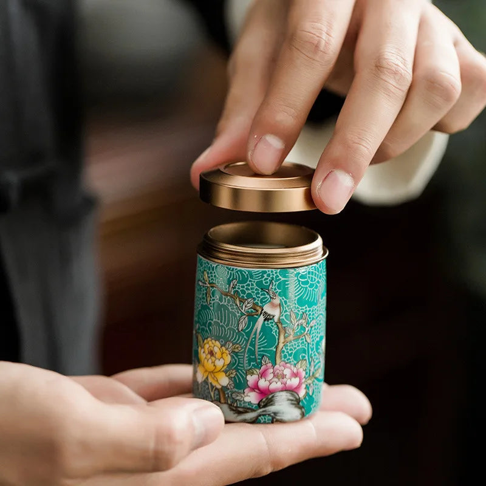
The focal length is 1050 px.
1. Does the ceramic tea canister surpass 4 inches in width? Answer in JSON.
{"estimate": false}
